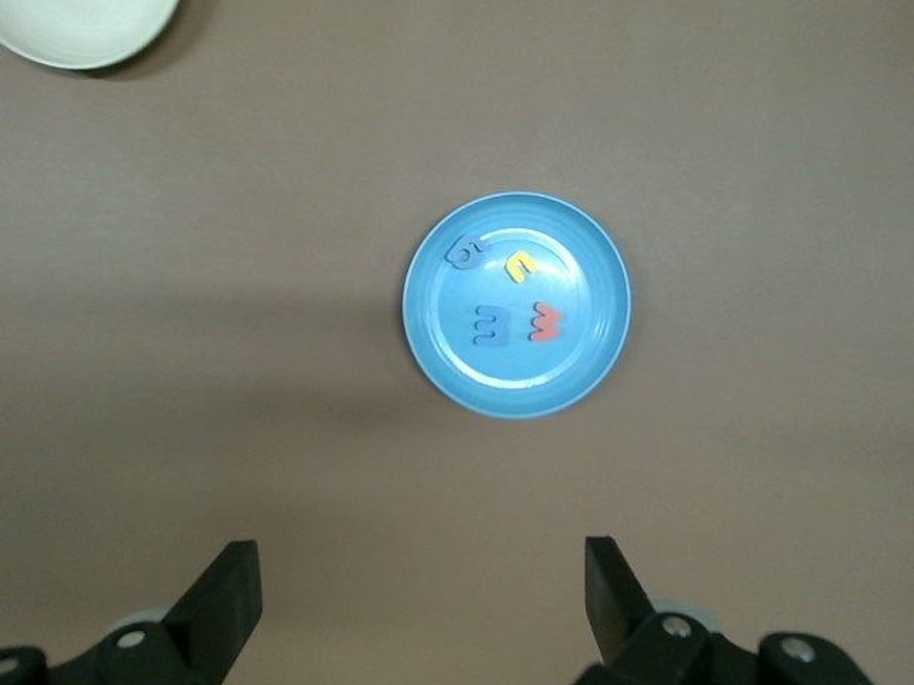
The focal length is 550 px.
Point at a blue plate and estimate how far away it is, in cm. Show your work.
Location: (519, 293)
Endpoints: (436, 384), (597, 224)
Size in pixels = sqrt((597 - 436)^2 + (384 - 224)^2) = 227 px
Real size ≈ 19.7 cm
Depth = focal length * real size / size in pixels = 550 * 19.7 / 227 = 47.7 cm
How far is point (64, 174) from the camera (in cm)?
49.2
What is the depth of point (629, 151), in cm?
48.3
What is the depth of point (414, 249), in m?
0.499
